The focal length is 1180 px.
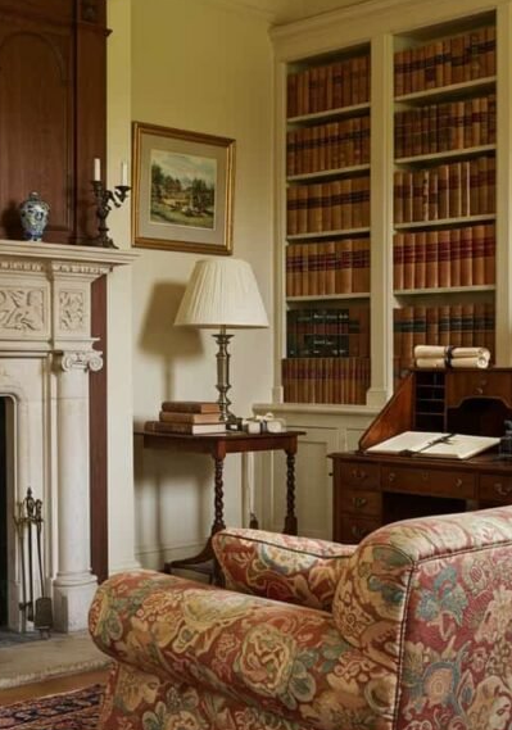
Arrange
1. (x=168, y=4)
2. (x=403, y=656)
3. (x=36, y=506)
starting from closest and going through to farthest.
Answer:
(x=403, y=656), (x=36, y=506), (x=168, y=4)

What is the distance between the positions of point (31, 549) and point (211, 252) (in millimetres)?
1948

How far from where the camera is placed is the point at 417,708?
195cm

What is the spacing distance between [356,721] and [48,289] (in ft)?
10.1

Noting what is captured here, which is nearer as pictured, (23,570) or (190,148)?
(23,570)

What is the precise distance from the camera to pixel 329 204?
6.03 m

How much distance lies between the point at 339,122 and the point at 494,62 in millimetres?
959

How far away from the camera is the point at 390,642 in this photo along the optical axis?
1.91m

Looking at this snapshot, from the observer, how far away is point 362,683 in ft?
6.30

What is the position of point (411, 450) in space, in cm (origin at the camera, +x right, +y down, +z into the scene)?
(59, 33, 448)

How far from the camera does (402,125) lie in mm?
5702

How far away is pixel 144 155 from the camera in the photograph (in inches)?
222

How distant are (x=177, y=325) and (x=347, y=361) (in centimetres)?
94

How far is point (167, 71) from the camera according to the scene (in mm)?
5783

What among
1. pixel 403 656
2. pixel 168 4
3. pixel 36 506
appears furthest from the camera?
pixel 168 4

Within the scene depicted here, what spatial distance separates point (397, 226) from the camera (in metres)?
5.70

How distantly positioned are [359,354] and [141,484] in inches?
49.8

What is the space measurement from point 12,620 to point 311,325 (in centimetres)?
230

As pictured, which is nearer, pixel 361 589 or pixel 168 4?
pixel 361 589

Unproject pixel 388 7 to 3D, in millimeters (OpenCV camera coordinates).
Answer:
(626, -1696, 5677)

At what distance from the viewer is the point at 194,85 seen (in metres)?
5.90

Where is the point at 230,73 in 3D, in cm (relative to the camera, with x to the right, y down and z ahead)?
(-13, -148, 607)

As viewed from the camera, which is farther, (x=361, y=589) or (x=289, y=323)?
(x=289, y=323)
